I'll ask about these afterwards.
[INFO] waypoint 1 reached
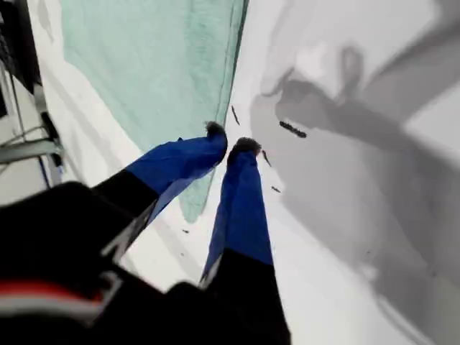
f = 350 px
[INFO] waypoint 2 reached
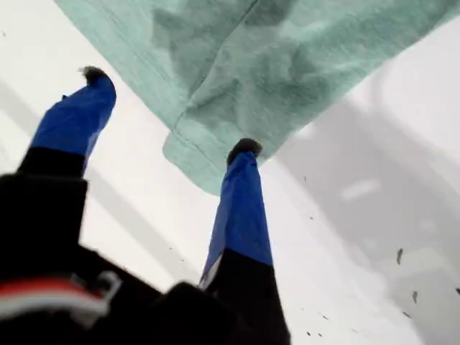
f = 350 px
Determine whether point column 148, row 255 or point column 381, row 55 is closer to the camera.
point column 381, row 55
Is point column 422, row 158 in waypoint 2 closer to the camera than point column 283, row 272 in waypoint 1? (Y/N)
Y
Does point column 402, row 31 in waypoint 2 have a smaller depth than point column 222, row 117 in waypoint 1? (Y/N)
Y
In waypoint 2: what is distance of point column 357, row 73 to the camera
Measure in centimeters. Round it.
roughly 15 cm
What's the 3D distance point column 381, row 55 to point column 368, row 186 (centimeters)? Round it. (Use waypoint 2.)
roughly 6 cm
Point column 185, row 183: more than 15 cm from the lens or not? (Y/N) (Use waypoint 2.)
Y
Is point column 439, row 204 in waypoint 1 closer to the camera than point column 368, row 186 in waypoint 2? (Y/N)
Y
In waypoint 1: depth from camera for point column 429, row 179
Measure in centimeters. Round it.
roughly 11 cm
